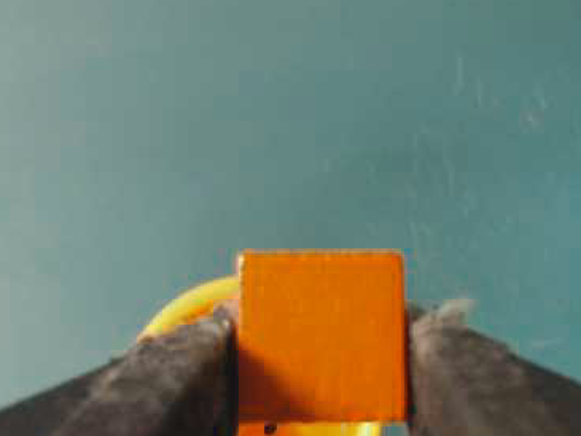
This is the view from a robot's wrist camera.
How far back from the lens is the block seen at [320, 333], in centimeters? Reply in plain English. The block seen at [320, 333] has a depth from the camera of 13.8 centimeters.
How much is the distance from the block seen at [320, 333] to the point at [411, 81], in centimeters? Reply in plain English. A straight line from the block seen at [320, 333] to the point at [411, 81] would be 18.1 centimeters long.
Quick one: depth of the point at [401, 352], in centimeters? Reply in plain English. From the viewpoint of this photo, the point at [401, 352] is 13.7 centimeters away.
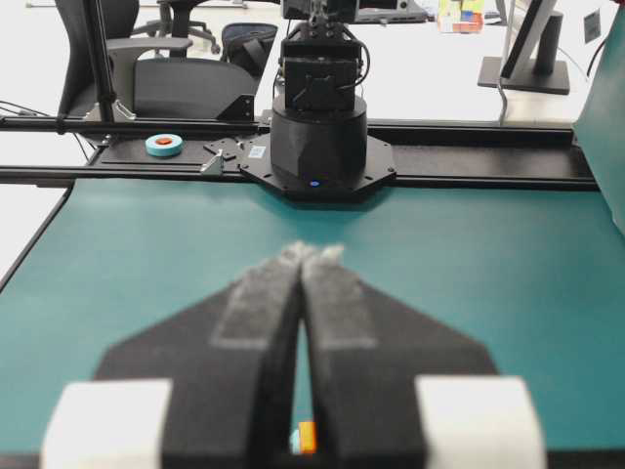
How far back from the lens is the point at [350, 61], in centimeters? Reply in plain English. The point at [350, 61] has a depth from the camera of 69.8 centimeters.
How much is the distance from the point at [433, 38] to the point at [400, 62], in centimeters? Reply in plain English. A straight line from the point at [433, 38] to the point at [400, 62] would be 21.4 centimeters long.
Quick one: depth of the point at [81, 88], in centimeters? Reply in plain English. From the viewpoint of this photo, the point at [81, 88] is 154.0 centimeters away.
